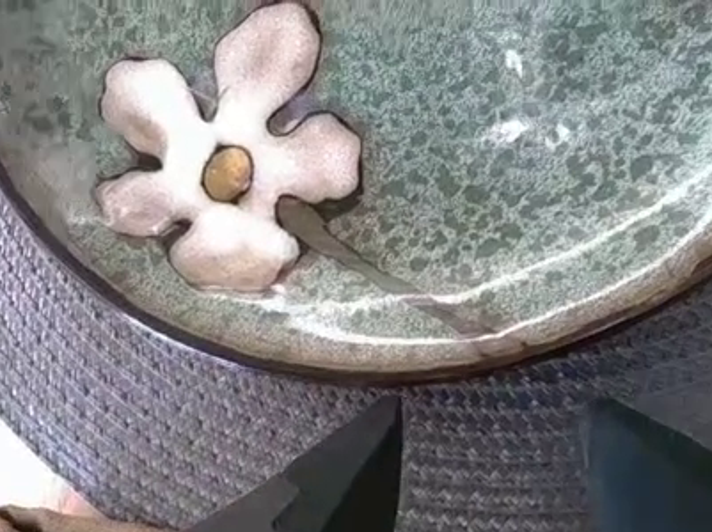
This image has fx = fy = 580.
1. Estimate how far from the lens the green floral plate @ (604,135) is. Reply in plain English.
I'd estimate 5.0 inches.
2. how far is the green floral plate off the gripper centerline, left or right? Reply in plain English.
Roughly 1.0 inches to the right for the green floral plate.
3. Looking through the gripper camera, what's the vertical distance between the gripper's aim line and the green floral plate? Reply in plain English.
Offset is 2.0 inches up.
